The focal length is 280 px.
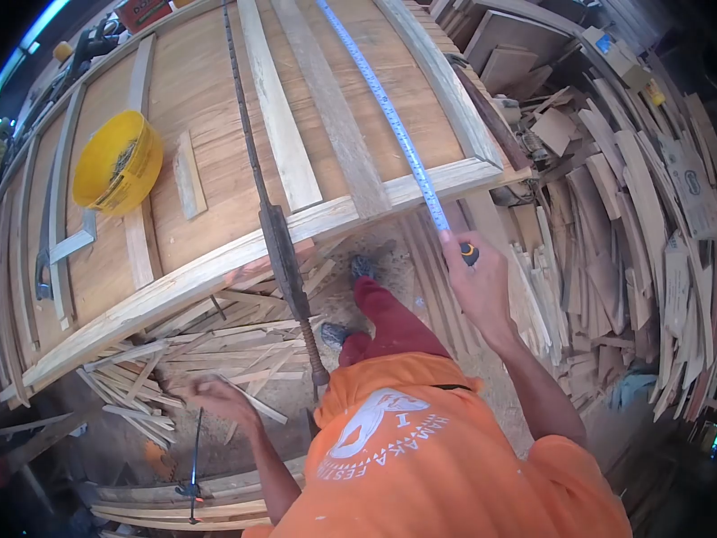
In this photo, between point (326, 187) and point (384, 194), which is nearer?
point (384, 194)

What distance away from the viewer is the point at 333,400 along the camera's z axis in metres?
0.47

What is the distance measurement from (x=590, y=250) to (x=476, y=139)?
132.5cm

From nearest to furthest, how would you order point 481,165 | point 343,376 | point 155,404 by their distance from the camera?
1. point 481,165
2. point 343,376
3. point 155,404

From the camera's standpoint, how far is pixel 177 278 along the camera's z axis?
13.40 inches

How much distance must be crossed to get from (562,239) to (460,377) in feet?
5.00

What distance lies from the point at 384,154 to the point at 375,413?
1.276ft

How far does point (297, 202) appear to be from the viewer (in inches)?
14.51

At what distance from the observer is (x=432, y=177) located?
38.7 cm

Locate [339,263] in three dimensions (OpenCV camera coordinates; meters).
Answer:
(-0.100, -0.031, 1.497)

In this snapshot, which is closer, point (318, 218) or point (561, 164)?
point (318, 218)

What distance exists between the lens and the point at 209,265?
1.130 ft

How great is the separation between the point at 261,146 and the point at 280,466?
57.7 cm

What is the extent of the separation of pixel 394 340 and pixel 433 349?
4.06 inches

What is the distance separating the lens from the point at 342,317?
4.790 ft

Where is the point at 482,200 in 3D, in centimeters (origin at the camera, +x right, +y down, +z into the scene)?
(59.3, -33.9, 120.0)

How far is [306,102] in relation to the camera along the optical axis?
417mm

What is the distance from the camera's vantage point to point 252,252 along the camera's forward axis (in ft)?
1.15

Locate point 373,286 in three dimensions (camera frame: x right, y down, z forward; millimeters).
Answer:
(69, 79, 1243)

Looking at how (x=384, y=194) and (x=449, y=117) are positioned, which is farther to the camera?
(x=449, y=117)

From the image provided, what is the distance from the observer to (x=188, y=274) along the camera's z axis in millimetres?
341

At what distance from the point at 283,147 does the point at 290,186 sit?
66 millimetres

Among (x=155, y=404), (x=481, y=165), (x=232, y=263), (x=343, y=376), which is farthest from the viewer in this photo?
(x=155, y=404)
